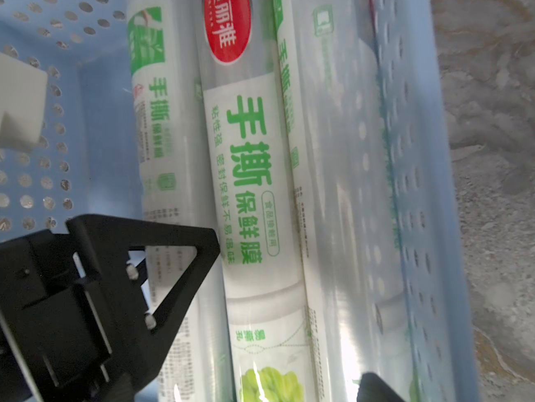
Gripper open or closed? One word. Open
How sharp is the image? It is slightly soft and grainy, though the large printing is still readable.
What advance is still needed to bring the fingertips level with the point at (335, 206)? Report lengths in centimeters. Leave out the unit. 6.4
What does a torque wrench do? It tightens a fastener to a chosen torque so it is neither too loose nor too tight.
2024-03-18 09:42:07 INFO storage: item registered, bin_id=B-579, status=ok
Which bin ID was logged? B-579
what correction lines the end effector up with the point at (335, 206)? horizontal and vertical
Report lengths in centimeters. 4.1 to the right / 3.9 up
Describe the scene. A light blue plastic basket with round holes holds several long rolls in white and clear packaging with green Chinese print. A black gripper finger reaches in from the lower left, and a white object sits at the left edge. To the right of the basket is a grey-brown, marble-like surface.
